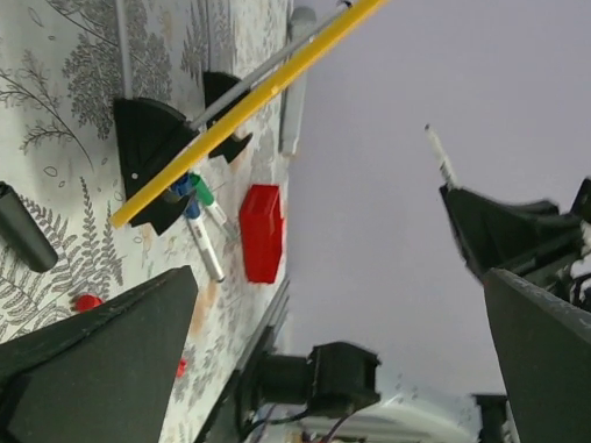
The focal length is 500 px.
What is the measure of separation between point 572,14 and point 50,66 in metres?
0.867

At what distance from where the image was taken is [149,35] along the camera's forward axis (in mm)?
296

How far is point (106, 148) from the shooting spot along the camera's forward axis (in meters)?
0.257

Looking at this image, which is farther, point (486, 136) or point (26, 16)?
point (486, 136)

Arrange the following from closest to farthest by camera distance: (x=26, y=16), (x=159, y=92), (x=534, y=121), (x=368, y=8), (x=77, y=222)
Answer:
(x=368, y=8), (x=26, y=16), (x=77, y=222), (x=159, y=92), (x=534, y=121)

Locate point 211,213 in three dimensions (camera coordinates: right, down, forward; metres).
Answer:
(-0.068, -0.007, 0.424)

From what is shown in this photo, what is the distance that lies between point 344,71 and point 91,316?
818 mm

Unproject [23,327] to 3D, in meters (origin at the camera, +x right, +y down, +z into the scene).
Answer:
(-0.104, 0.041, 0.203)

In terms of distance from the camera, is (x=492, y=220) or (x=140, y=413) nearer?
(x=140, y=413)

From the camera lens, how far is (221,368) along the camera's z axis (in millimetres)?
501

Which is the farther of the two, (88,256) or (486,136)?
(486,136)

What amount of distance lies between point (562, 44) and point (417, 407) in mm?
644

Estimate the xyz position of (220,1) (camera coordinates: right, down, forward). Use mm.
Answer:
(-62, -186, 428)

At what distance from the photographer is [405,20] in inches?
32.91

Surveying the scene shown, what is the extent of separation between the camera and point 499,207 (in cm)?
42.1

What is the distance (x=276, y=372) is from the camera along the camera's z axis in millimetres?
628

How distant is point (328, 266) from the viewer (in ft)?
3.081

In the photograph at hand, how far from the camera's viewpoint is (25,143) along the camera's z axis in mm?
198

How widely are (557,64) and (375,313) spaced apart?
0.553 metres

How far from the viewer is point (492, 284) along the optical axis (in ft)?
0.452

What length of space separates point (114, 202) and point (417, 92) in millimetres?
696

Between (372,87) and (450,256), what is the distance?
337 mm

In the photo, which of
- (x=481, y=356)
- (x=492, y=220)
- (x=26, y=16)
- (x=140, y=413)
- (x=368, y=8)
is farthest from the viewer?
(x=481, y=356)
